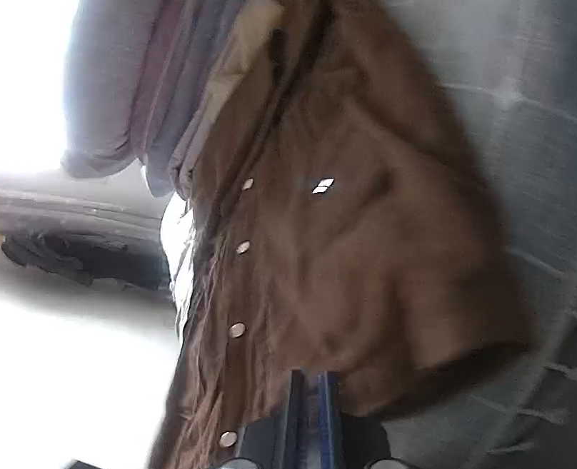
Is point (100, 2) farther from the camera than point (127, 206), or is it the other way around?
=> Point (127, 206) sits farther back.
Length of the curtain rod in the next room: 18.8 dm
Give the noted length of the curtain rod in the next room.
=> 18.8 dm
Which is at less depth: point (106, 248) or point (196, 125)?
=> Point (196, 125) is in front.
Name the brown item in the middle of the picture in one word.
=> Jacket
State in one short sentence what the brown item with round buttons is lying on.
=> It is lying on a grey quilted surface.
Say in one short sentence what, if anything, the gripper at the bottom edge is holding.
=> The gripper isn't holding anything.
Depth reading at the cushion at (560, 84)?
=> Around 19.5cm.
